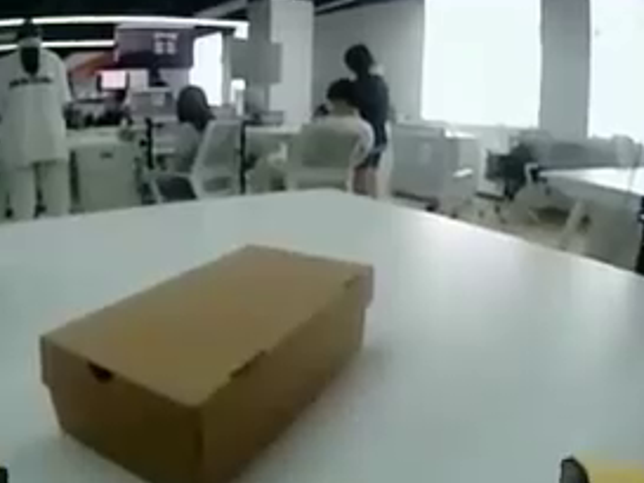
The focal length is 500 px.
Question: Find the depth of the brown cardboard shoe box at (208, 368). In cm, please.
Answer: 31.3 centimetres, roughly.

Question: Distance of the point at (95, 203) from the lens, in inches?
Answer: Close to 122.3 inches.

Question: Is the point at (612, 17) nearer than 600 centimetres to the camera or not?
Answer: yep

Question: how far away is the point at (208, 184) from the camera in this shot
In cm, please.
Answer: Looks like 331.7 centimetres.

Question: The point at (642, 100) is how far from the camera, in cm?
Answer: The camera is 395.6 centimetres from the point at (642, 100).

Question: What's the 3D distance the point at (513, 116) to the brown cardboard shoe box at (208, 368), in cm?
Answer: Roughly 542.2 centimetres.

